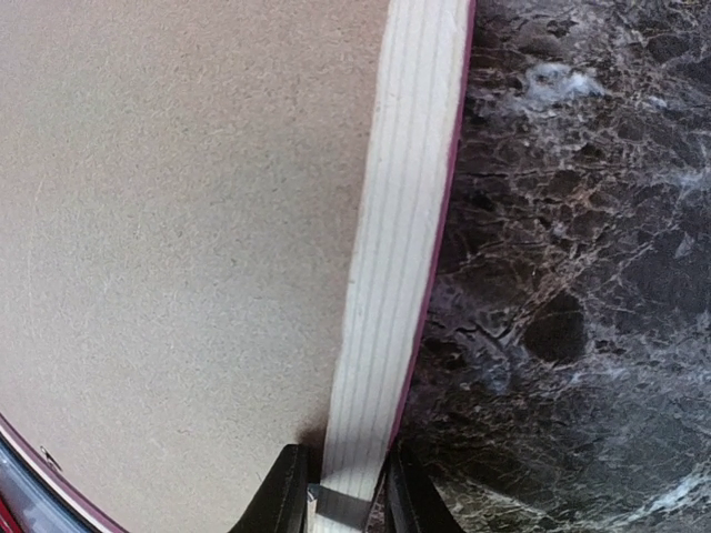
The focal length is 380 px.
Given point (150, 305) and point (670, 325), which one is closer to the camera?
point (670, 325)

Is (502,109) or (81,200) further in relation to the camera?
(81,200)

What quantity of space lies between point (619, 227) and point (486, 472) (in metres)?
0.073

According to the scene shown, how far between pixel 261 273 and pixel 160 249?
0.033 metres

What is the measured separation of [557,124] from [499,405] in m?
0.067

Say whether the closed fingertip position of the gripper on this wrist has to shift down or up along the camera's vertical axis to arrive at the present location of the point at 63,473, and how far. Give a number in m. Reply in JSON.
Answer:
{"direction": "down", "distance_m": 0.080}

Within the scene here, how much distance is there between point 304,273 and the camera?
8.7 cm

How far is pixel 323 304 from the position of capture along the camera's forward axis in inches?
3.44

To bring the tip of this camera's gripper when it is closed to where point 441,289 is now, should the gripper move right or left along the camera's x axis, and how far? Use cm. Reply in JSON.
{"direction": "right", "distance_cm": 2.1}

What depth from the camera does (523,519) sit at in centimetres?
9.0

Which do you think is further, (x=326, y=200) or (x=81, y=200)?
(x=81, y=200)

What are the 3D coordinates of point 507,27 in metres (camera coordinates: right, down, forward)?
(0.035, -0.052, 0.066)

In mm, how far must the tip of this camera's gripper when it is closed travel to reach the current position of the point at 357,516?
20

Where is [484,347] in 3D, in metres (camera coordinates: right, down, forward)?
(0.033, 0.019, 0.084)

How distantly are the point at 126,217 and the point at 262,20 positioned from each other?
68 millimetres

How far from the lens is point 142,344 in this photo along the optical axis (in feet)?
0.360

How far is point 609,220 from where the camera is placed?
0.068m

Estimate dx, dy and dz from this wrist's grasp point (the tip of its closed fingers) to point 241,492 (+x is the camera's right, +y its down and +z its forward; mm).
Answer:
(-36, 26, 19)

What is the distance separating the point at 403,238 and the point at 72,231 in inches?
4.47

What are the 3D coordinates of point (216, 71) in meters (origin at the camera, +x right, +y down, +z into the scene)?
(-0.032, -0.048, 0.082)

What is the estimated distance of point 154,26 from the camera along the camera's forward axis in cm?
8.4

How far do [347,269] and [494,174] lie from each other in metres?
0.038

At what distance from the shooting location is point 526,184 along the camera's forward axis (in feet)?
0.239

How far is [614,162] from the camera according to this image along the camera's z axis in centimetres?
6.5

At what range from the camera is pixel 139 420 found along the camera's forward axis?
0.398 ft
